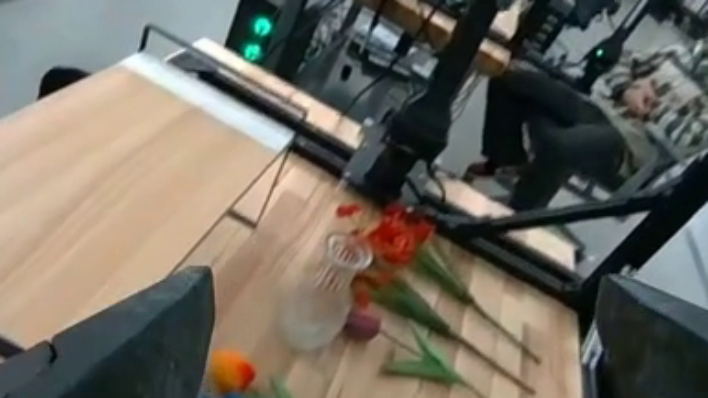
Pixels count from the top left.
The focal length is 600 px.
Between the spot at pixel (x=59, y=6) and the spot at pixel (x=681, y=323), the object deeper in the scene is the spot at pixel (x=59, y=6).
The Euclidean distance from the spot at pixel (x=422, y=250) to the spot at pixel (x=103, y=43) measures 7.1 ft.
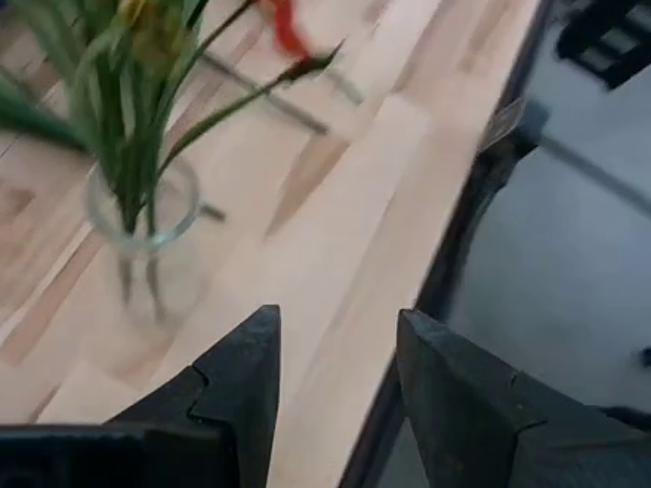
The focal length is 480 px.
Between the spot at pixel (x=533, y=349) and the spot at pixel (x=204, y=410), the object deeper in the scene is the spot at pixel (x=533, y=349).
The Euclidean distance from the spot at pixel (x=204, y=410) to the spot at pixel (x=629, y=303) measures 5.8 ft.
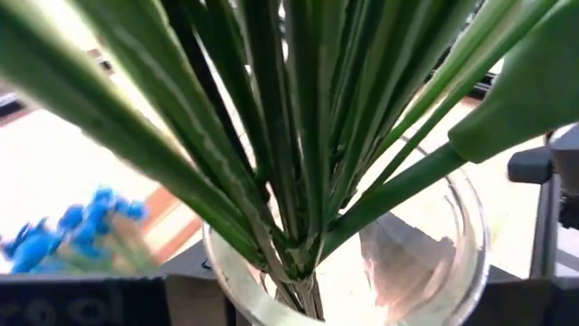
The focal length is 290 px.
Between the spot at pixel (x=38, y=183) and the spot at pixel (x=148, y=300), the object deeper in the scene is the spot at pixel (x=38, y=183).
The Euclidean distance from the spot at pixel (x=489, y=206) to the spot at pixel (x=38, y=183) measures 1.9 ft.
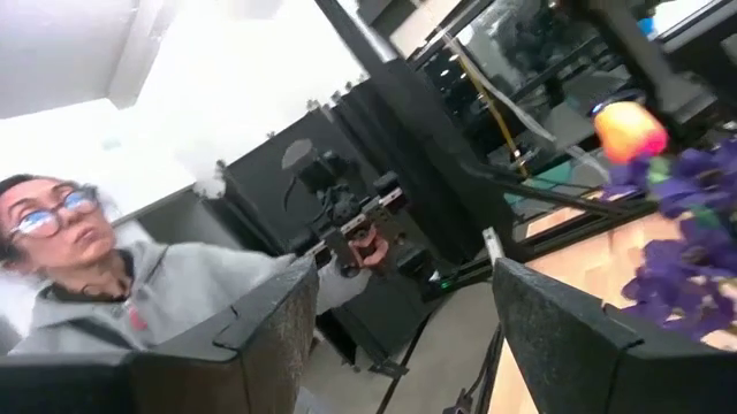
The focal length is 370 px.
Between the spot at pixel (x=576, y=346) and the spot at pixel (x=491, y=137), the object deeper in the scene is the spot at pixel (x=491, y=137).
The Euclidean distance from the spot at pixel (x=468, y=130) to the spot at pixel (x=491, y=137) measures 0.7 ft.
